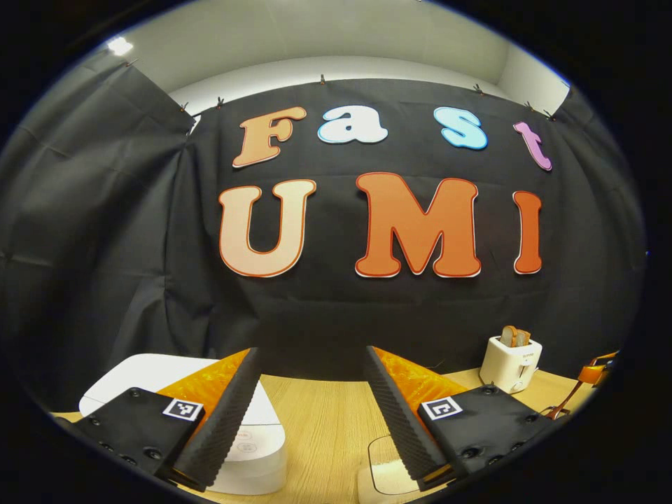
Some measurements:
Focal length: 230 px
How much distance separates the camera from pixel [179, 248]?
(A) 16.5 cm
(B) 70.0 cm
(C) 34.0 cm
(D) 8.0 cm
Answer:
B
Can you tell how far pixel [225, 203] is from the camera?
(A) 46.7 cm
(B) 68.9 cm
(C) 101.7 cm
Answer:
B
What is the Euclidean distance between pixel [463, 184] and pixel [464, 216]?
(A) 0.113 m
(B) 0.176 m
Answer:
A
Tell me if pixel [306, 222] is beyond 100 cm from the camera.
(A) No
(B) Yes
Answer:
A
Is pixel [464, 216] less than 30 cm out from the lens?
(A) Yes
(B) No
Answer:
B
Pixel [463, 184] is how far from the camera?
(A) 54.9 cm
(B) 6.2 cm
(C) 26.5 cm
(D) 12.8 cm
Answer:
A
